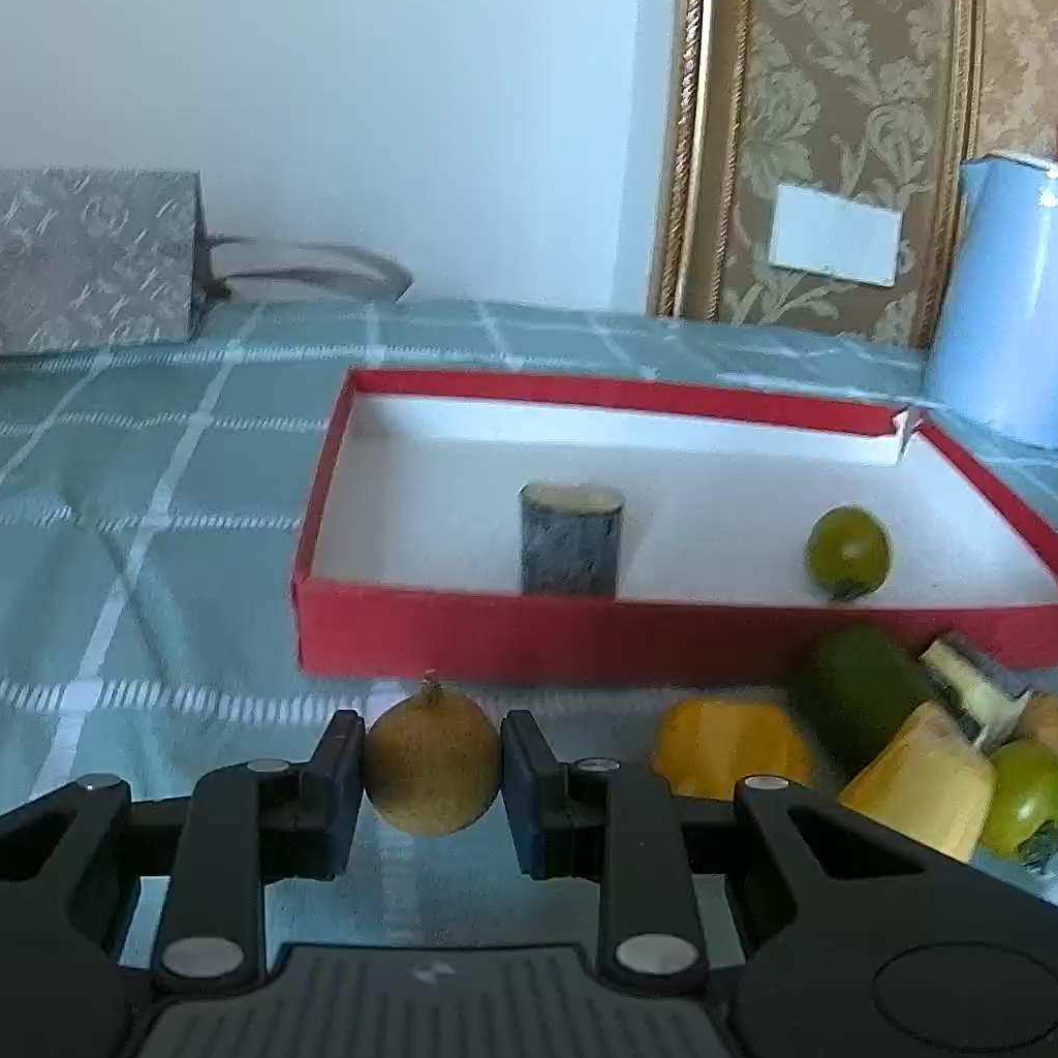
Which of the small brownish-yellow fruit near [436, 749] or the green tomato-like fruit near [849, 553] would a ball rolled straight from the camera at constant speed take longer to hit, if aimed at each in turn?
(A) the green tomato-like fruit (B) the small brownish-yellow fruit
A
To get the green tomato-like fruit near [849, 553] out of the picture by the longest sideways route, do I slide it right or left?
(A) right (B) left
B
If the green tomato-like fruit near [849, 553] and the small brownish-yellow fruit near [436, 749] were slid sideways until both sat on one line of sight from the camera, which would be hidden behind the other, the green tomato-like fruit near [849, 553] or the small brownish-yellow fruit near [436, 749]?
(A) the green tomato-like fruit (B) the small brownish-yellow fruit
A
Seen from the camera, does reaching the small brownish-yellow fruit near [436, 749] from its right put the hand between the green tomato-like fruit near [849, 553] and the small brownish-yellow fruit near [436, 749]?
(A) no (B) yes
B
